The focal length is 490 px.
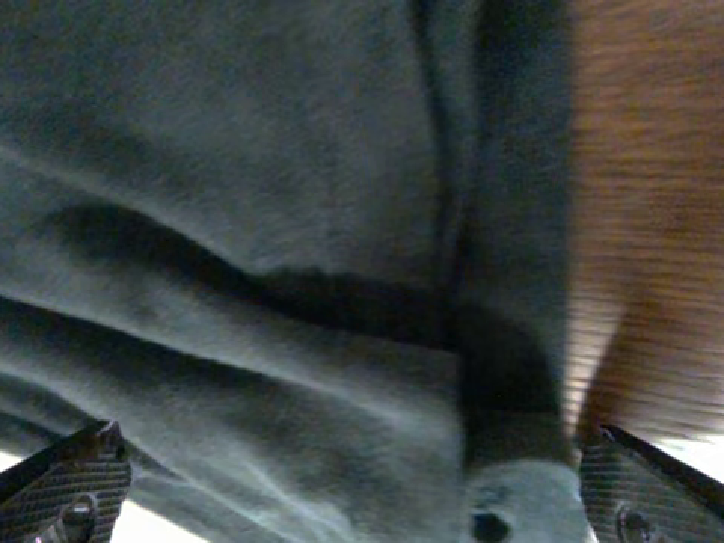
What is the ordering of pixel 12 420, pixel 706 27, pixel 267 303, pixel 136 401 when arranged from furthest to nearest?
pixel 12 420
pixel 136 401
pixel 267 303
pixel 706 27

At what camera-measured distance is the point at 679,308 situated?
84mm

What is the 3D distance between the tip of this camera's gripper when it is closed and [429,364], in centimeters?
2.3

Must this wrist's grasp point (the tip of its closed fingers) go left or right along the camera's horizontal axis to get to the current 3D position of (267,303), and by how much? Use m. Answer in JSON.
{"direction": "left", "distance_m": 0.020}

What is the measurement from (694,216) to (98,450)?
10.6 centimetres

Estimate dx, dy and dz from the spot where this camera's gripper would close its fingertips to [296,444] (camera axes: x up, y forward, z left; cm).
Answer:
(-0.8, 2.4, 1.4)

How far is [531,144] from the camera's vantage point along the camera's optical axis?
0.084 metres

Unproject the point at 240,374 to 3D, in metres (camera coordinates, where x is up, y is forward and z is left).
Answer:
(-0.027, 0.125, 0.031)

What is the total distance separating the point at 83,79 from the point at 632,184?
0.113m

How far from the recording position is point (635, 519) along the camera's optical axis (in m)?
0.080

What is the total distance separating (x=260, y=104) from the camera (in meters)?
0.094

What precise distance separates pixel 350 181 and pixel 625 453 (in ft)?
0.220

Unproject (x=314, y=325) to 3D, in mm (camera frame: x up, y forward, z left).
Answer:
(-12, 112, 11)

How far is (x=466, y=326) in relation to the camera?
0.102 m

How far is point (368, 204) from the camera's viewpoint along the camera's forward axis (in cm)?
9.4

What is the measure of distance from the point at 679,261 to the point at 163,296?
0.109 metres

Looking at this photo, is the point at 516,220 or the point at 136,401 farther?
the point at 136,401

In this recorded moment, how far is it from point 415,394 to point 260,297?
42 mm

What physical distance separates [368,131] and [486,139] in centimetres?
2.1

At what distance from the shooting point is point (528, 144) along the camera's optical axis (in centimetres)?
8.4

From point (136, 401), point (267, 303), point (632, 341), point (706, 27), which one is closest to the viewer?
point (706, 27)

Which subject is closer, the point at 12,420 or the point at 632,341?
the point at 632,341

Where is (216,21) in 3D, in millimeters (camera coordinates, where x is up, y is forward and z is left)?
(47, 90, 27)

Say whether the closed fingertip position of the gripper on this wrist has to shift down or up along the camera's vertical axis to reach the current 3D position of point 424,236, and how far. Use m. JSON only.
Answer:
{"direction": "up", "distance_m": 0.041}

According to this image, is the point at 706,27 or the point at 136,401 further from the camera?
the point at 136,401

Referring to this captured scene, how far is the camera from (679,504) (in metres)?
0.069

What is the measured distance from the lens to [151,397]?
135mm
